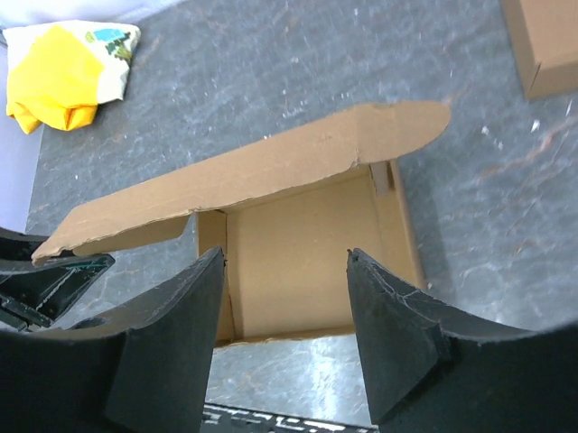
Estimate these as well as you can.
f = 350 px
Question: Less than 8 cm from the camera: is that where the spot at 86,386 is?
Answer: Yes.

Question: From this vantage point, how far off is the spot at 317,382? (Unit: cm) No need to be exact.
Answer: Somewhere near 42 cm.

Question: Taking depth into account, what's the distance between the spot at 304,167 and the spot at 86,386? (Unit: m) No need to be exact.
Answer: My estimate is 0.16 m.

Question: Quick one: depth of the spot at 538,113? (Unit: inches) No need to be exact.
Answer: Maybe 15 in.

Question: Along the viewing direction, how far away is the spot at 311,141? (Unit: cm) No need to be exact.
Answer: About 21 cm.

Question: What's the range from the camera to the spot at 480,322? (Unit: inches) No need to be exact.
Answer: I'd say 3 in.

